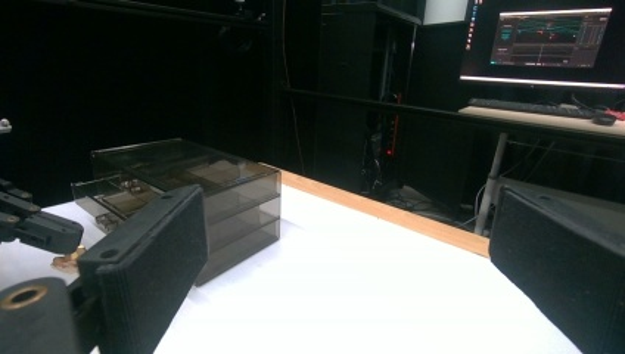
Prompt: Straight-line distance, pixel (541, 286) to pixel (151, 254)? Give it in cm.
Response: Just about 9.2 centimeters.

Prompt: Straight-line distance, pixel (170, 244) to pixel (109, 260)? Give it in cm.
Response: Just about 1.5 centimeters.

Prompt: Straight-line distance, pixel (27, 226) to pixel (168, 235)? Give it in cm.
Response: Just about 28.9 centimeters.

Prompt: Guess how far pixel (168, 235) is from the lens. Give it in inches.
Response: Somewhere near 2.6 inches.

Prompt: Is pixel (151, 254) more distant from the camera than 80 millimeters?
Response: No

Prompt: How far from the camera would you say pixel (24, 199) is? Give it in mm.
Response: It's 295 millimeters away.

